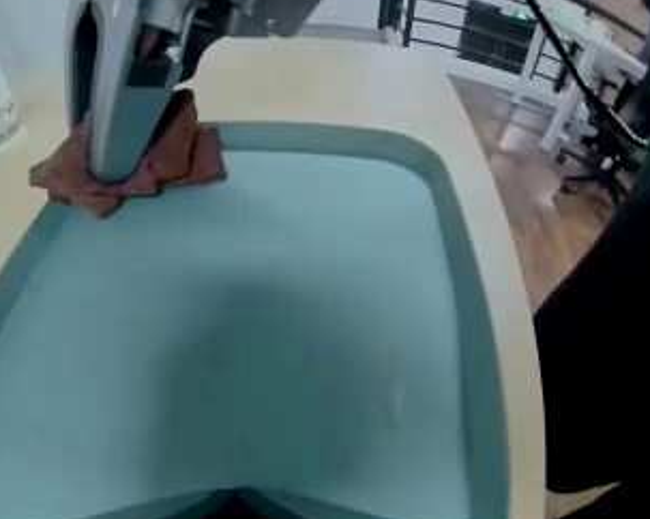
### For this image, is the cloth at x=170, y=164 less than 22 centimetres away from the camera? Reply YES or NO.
YES

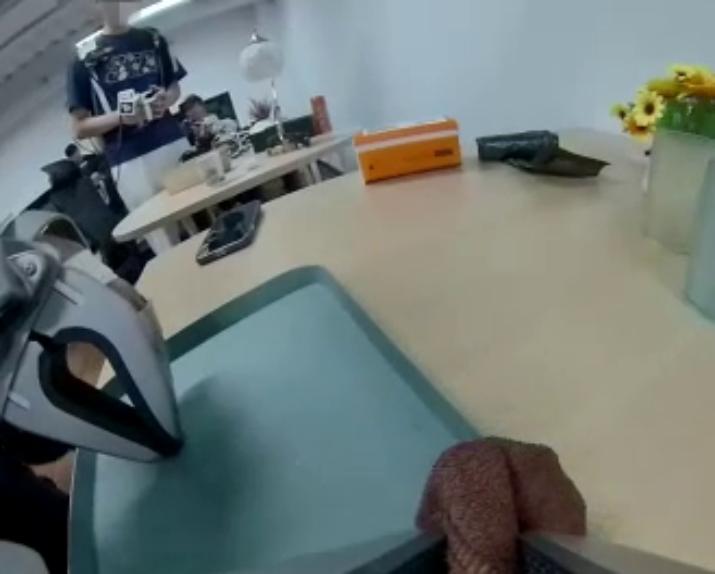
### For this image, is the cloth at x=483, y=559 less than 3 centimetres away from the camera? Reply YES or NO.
NO

